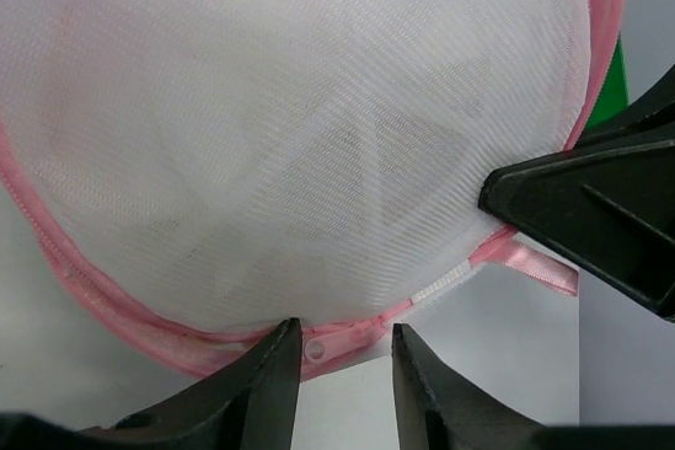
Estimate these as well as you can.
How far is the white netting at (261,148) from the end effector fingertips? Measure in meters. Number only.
0.062

